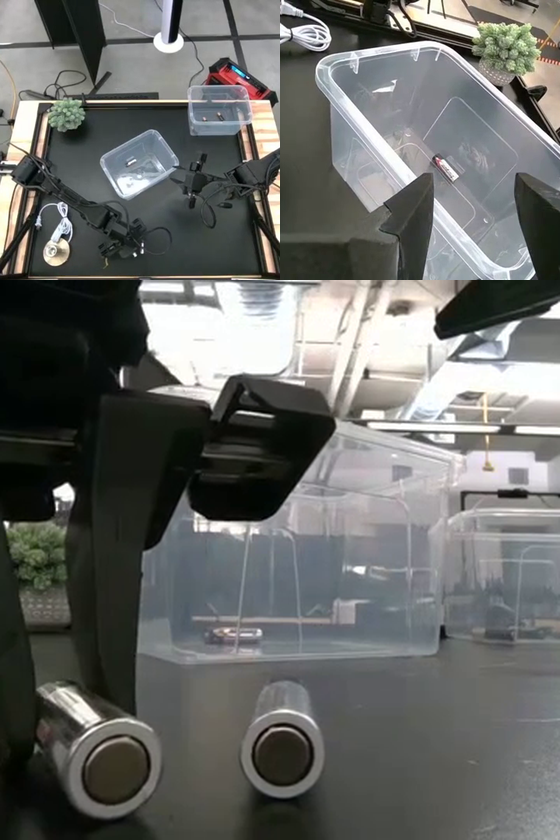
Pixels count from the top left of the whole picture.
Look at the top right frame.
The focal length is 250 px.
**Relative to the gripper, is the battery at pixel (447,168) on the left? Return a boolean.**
true

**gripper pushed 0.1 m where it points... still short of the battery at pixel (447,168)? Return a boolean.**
true

